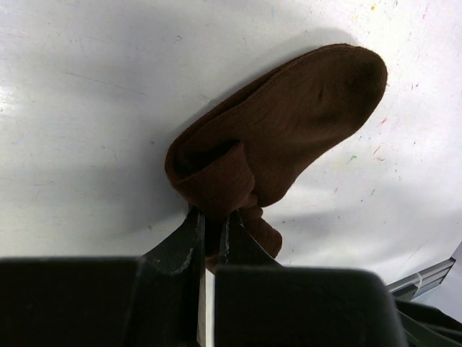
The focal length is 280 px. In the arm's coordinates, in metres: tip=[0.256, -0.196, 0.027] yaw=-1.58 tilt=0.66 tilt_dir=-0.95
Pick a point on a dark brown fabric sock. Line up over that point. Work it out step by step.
Dark brown fabric sock: at (240, 158)
Going straight down, the gripper lands at: (199, 189)
Gap right in the image ~ 0.011 m
Gap up in the image ~ 0.028 m
Image right, in the arm's axes = (cos(yaw), sin(yaw)) = (cos(-1.58), sin(-1.58)) = (-0.009, -1.000)
Image up, in the arm's axes = (-sin(yaw), cos(yaw)) = (1.000, -0.009)
Move = gap right * image right + gap up * image up = 0.011 * (-0.009, -1.000) + 0.028 * (1.000, -0.009) = (0.028, -0.011) m
Goal = tip + move = (0.256, -0.196) + (0.028, -0.011) = (0.284, -0.207) m
Distance to move = sqrt(0.028**2 + (-0.011)**2) = 0.030 m
Already lined up (within 0.02 m)? 0.030 >= 0.02, so no
